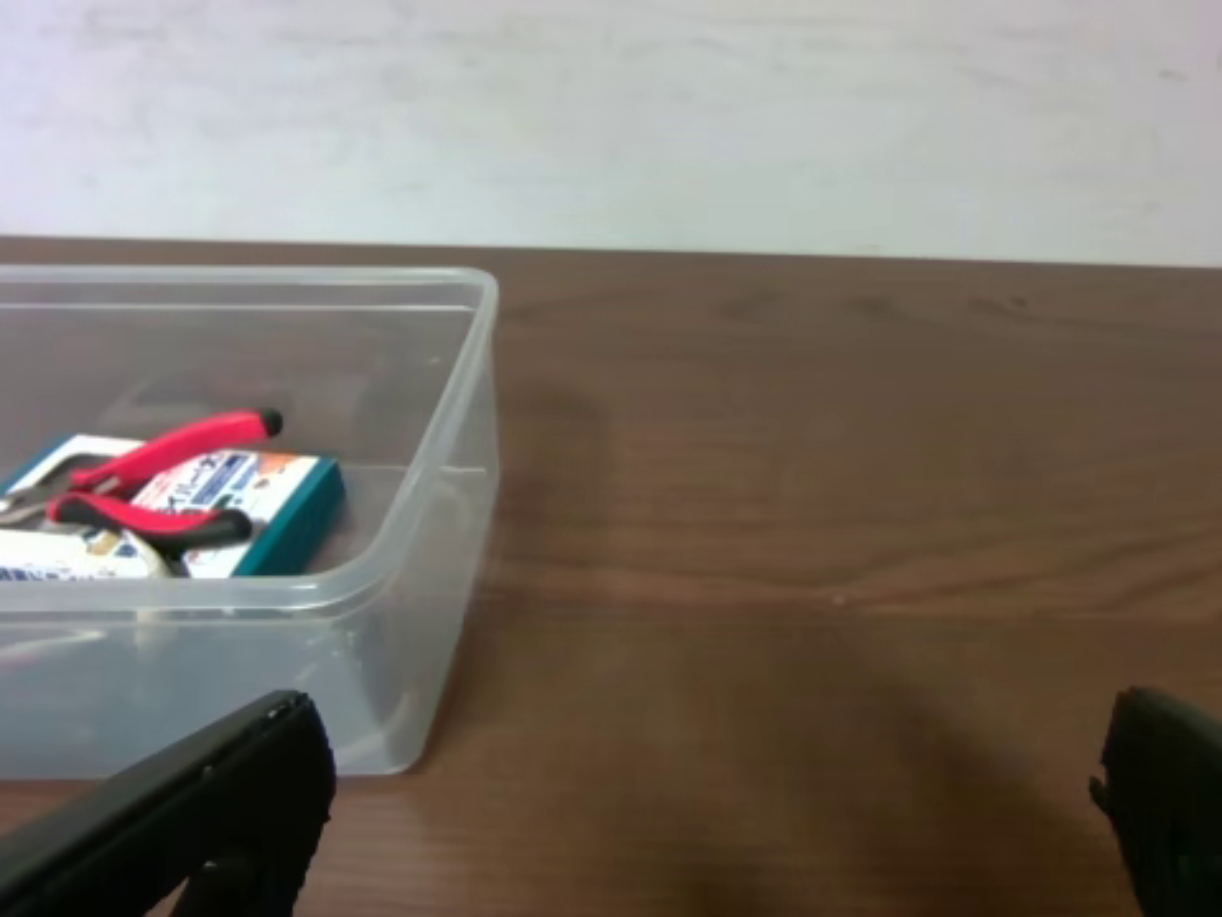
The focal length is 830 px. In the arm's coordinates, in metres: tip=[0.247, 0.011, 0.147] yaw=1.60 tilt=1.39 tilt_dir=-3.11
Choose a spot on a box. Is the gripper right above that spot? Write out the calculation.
Box: pixel (59, 676)
Spot straight below the gripper: below the picture
Error right in the picture: about -0.180 m
Error up in the picture: about 0.094 m
Picture right, in the arm's axes = (cos(yaw), sin(yaw)) = (cos(1.60), sin(1.60)) = (-0.029, 1.000)
Picture up, in the arm's axes = (-sin(yaw), cos(yaw)) = (-1.000, -0.029)
Move = error right * picture right + error up * picture up = -0.180 * (-0.029, 1.000) + 0.094 * (-1.000, -0.029) = (-0.089, -0.183) m
Goal = tip + move = (0.247, 0.011) + (-0.089, -0.183) = (0.158, -0.172) m
Distance to move = sqrt((-0.089)^2 + (-0.183)^2) = 0.203 m
Lined up (within 0.02 m)? 0.203 >= 0.02, so no
